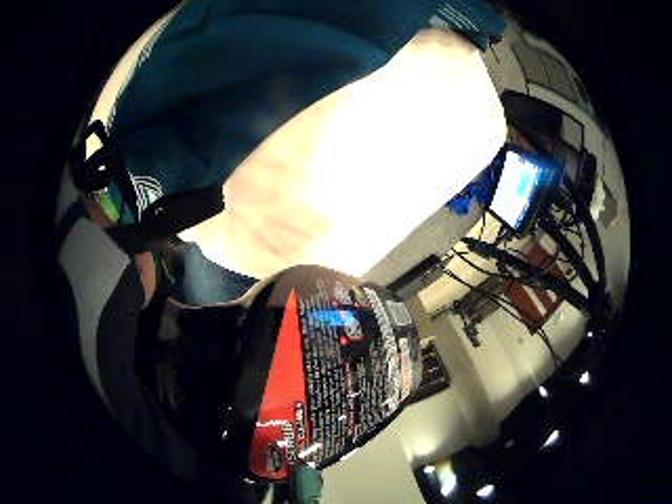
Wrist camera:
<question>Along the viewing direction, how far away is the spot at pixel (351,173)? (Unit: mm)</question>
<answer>153 mm</answer>
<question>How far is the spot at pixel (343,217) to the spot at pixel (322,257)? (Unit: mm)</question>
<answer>68 mm</answer>
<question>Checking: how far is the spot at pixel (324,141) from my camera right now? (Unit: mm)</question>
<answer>126 mm</answer>
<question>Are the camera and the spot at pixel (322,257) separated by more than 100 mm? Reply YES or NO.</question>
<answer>YES</answer>
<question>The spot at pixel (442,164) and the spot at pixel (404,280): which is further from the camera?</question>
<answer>The spot at pixel (404,280)</answer>
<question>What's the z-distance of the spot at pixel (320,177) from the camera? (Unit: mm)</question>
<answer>149 mm</answer>
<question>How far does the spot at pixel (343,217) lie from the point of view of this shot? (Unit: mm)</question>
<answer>187 mm</answer>
